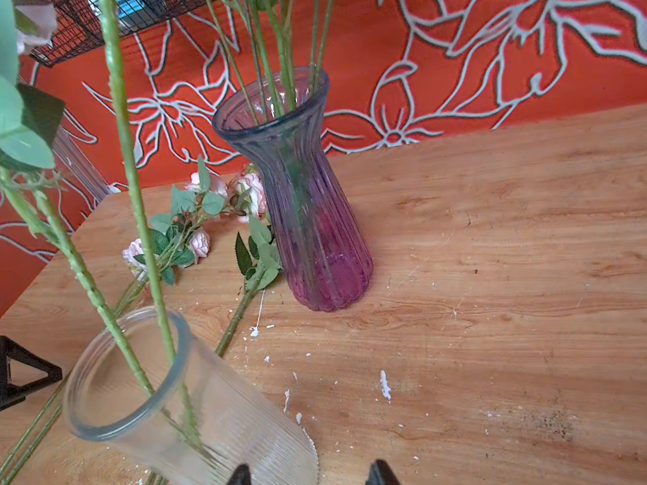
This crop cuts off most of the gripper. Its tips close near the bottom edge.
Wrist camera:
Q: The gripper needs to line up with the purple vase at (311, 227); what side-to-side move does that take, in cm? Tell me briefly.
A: 0.3 cm right, more or less.
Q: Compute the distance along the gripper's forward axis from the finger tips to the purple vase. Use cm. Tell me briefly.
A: 25.4 cm ahead.
